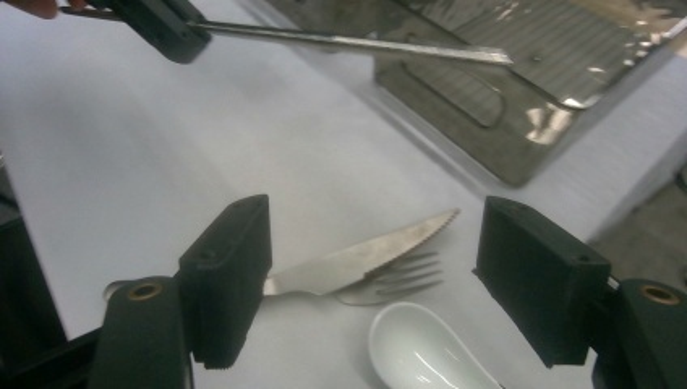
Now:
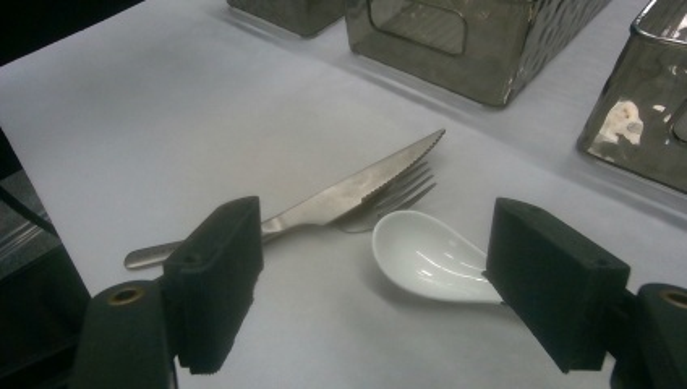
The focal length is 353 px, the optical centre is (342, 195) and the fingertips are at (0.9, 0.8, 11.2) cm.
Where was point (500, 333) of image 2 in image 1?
out of view
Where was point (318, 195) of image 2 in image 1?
[319, 259]
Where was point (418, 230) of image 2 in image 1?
[418, 327]
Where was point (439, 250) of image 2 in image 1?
[439, 354]
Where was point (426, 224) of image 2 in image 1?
[428, 321]
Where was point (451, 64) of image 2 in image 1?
[478, 131]
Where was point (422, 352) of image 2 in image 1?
out of view
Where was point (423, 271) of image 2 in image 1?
[422, 377]
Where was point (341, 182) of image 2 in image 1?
[345, 249]
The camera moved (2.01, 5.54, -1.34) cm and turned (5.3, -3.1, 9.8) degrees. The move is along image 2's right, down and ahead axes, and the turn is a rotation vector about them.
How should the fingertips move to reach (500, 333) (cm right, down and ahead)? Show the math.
Match in image 1: out of view, so can't triangulate
Depth by eye ≈ 16.2 cm
Right of the camera = (x - centre x) × depth / focal length = (500 - 342) × 16.2 / 353 = 7.3 cm
Down from the camera = (y - centre y) × depth / focal length = (333 - 195) × 16.2 / 353 = 6.3 cm
Offset = (right, down, depth) - fingertips = (7.3, 6.3, 16.2) - (0.9, 0.8, 11.2) = (6.4, 5.5, 5.0) cm
Would the fingertips close on that exact spot? no
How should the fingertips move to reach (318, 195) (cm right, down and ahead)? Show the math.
Match in image 1: (319, 259)
Lens distortion: small
Corrected for the turn = (319, 259) rotated by (-5.3, 3.1, -9.8) degrees = (352, 295)
Parallax in y = 295 - 195 = 100 px
Pixels from centre = 295 - 195 = 100 px
Depth = (focal length × move down - pixels from centre × move ahead) / parallax = (353 × 5.54 - 100 × (-1.34)) / 100 = (1955.62 - (-134)) / 100 = 2089.62 / 100 = 20.9 cm
Right of the camera = (x - centre x) × depth / focal length = (318 - 342) × 20.9 / 353 = -1.4 cm
Down from the camera = (y - centre y) × depth / focal length = (195 - 195) × 20.9 / 353 = 0.0 cm
Offset = (right, down, depth) - fingertips = (-1.4, 0.0, 20.9) - (0.9, 0.8, 11.2) = (-2.3, -0.8, 9.7) cm
Would the fingertips close on that exact spot? no
